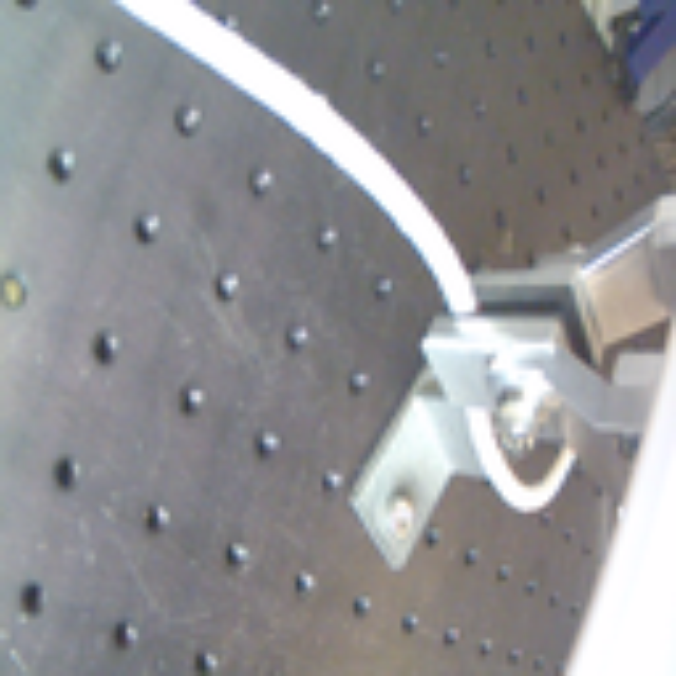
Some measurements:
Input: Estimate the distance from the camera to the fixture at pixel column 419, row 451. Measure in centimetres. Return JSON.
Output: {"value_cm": 18.5}
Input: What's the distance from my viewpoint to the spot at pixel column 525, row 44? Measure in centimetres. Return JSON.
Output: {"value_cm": 23.3}
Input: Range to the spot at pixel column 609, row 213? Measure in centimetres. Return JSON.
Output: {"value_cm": 28.1}
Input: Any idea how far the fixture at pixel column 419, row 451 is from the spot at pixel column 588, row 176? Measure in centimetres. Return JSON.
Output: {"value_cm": 16.1}
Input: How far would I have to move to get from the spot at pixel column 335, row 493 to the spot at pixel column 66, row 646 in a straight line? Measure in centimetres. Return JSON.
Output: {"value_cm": 8.4}
